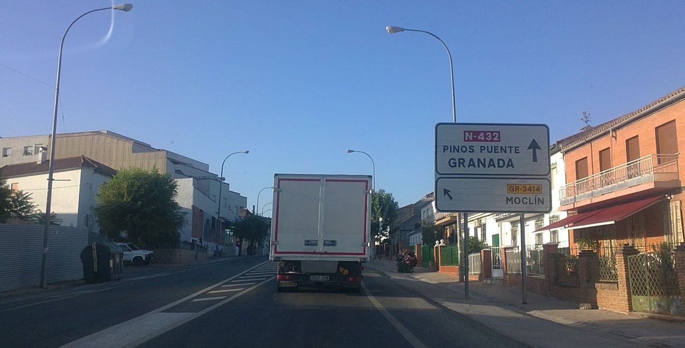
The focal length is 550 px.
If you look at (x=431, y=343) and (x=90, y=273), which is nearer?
(x=431, y=343)

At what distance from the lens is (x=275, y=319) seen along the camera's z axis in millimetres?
10609

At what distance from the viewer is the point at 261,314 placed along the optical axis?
11.4 metres

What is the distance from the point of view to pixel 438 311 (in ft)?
42.7

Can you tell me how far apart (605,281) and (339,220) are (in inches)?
285

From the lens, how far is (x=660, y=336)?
978 cm

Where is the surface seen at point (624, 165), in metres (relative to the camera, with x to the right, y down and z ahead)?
(11.20, -0.33, 21.66)

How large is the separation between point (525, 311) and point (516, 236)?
64.0 ft

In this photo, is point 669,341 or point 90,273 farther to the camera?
point 90,273

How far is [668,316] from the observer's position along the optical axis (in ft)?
37.6

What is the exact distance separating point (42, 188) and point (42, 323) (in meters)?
40.4

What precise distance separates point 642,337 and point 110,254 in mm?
19333

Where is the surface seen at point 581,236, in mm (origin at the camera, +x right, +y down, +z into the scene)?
(11494, 2999, 26203)

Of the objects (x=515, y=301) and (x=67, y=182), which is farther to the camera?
(x=67, y=182)

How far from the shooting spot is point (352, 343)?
27.3 feet

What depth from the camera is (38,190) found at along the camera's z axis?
45562 mm

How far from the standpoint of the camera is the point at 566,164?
28266 mm

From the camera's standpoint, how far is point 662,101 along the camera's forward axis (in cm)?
1969

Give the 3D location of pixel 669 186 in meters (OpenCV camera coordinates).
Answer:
(11.59, 0.43, 19.33)

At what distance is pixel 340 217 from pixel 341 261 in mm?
1258

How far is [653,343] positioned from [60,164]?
4829 centimetres

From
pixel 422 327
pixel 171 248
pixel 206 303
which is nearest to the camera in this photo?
pixel 422 327

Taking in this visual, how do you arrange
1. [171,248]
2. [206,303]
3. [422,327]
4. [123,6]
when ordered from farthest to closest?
[171,248] > [123,6] > [206,303] > [422,327]
